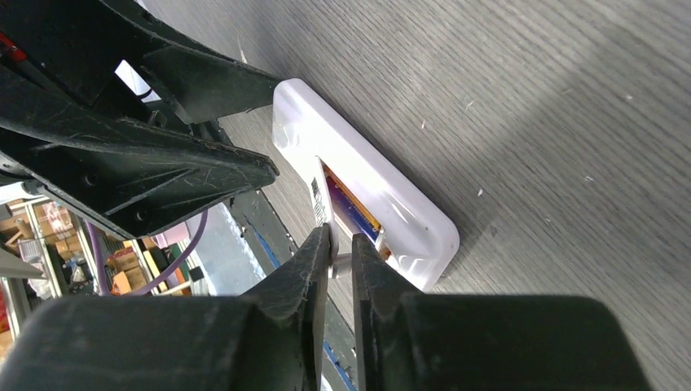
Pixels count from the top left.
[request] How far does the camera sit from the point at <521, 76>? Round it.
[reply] I'd estimate 11cm.
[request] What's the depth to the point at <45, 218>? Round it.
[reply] The point at <45, 218> sits about 337cm away.
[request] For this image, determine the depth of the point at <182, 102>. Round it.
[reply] About 21cm.
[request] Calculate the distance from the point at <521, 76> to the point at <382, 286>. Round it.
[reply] I get 8cm.
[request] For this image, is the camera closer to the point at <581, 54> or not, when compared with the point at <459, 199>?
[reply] Yes
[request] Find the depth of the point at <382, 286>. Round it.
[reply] About 8cm from the camera.
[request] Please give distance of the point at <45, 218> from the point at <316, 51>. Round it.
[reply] 433cm or so.
